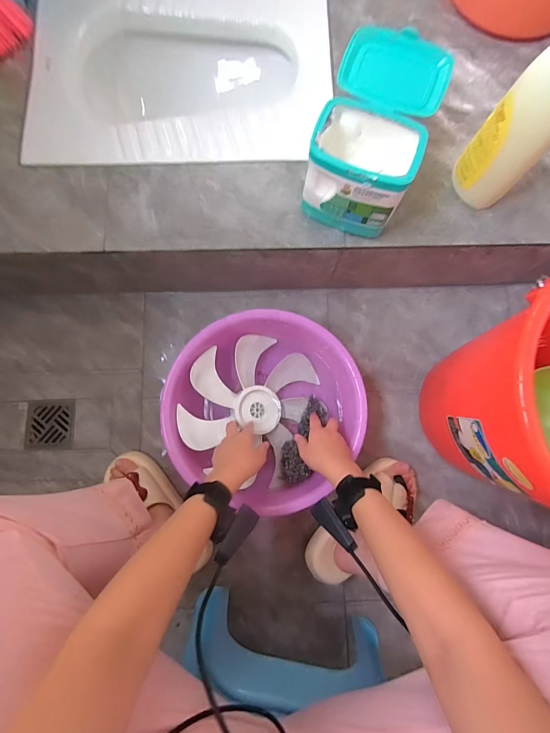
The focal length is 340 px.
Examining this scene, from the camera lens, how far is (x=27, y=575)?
282 millimetres

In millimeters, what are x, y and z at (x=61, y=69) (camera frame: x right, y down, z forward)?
(-370, -514, 586)

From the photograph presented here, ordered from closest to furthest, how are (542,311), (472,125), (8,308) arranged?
(542,311) < (472,125) < (8,308)

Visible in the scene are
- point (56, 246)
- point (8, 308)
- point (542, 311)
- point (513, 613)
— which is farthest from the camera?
point (8, 308)

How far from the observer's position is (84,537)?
14.43 inches

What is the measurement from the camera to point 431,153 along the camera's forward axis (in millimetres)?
588

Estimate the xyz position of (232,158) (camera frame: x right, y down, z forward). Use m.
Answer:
(-0.076, -0.370, 0.603)

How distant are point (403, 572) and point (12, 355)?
2.614ft

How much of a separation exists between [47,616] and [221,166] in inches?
24.64

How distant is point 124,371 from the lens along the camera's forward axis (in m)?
0.707

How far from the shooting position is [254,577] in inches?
25.23

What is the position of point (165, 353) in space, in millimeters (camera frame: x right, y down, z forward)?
(-231, -27, 714)

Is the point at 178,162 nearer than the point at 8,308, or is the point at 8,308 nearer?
the point at 178,162

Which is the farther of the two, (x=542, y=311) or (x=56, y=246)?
(x=56, y=246)

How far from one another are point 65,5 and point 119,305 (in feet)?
1.720

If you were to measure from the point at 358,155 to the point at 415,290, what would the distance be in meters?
0.320

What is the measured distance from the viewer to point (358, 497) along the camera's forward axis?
0.422 metres

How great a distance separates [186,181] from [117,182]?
0.113 m

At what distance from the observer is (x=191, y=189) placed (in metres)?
0.571

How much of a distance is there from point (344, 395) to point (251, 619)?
1.477 feet

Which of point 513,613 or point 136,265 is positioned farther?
point 136,265

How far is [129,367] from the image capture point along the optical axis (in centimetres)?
70.8

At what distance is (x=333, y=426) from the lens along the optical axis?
0.577 m
